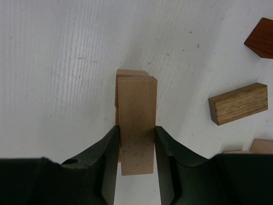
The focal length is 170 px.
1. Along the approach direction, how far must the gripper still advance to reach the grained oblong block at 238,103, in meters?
0.033 m along the approach axis.
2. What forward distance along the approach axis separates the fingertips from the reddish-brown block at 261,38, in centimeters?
7.5 cm forward.
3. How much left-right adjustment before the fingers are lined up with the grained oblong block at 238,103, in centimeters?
Around 10.7 cm right.
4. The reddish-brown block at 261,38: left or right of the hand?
Right, judging by the image.
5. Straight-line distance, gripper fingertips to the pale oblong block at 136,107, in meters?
It measures 0.024 m.
